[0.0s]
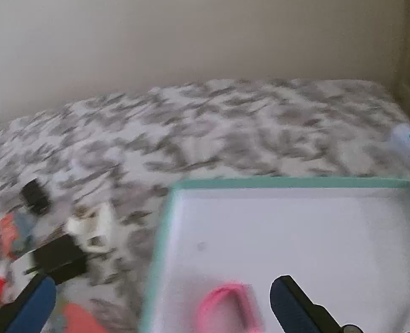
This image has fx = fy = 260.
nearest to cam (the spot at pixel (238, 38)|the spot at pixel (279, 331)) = The spot at pixel (279, 331).
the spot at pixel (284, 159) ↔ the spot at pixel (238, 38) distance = 288 millimeters.
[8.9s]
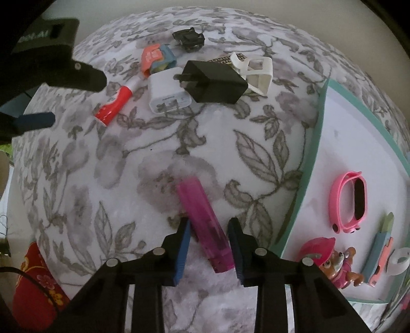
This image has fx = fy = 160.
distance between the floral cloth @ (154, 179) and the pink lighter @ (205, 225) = 62 millimeters.
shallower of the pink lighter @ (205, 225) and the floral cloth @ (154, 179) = The pink lighter.
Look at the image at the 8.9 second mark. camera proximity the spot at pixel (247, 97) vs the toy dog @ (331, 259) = The toy dog @ (331, 259).
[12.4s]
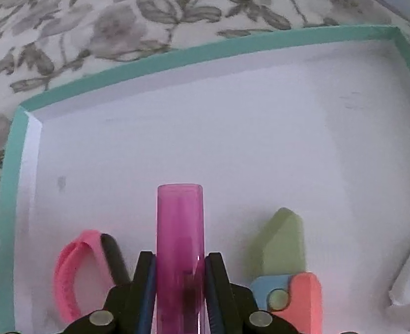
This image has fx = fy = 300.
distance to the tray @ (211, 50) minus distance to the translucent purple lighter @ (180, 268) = 72 millimeters.
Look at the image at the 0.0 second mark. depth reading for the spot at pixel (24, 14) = 405 millimeters.
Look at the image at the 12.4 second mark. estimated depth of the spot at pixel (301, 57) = 195 millimeters.
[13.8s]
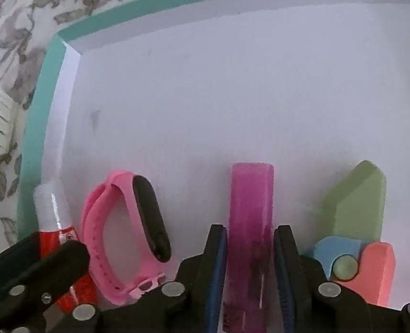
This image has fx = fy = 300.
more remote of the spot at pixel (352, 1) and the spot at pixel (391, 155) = The spot at pixel (352, 1).
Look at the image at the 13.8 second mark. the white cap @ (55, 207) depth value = 143 millimeters.
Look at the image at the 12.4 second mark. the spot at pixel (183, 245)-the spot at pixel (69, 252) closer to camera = The spot at pixel (183, 245).
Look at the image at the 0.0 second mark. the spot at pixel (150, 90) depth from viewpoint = 496 millimeters.
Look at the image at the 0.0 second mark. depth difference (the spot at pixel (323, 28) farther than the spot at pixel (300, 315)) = 358 millimeters.
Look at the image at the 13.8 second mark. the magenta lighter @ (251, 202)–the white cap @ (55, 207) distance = 103 millimeters.
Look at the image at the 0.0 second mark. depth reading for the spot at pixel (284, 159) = 323 millimeters.
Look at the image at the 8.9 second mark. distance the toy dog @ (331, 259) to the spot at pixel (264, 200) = 77 millimeters.
